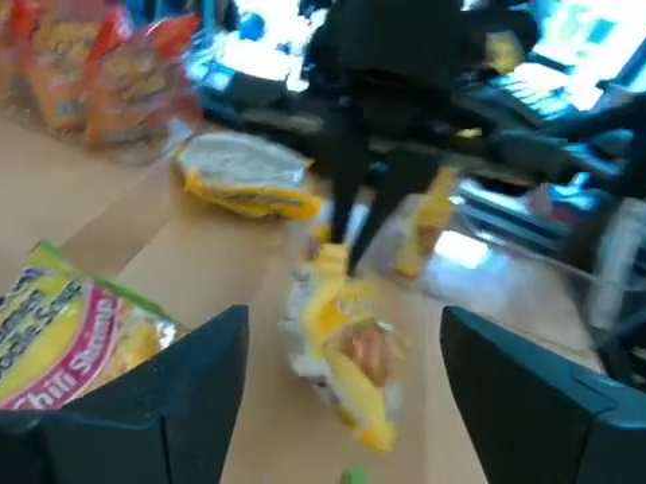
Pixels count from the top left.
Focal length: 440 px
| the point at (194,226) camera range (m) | 0.371 |
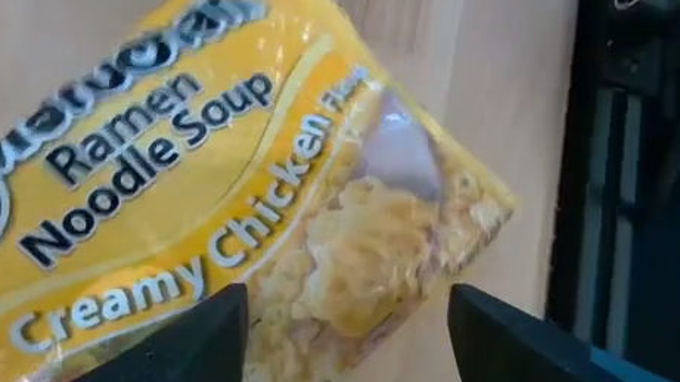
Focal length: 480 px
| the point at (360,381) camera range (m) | 0.156 |
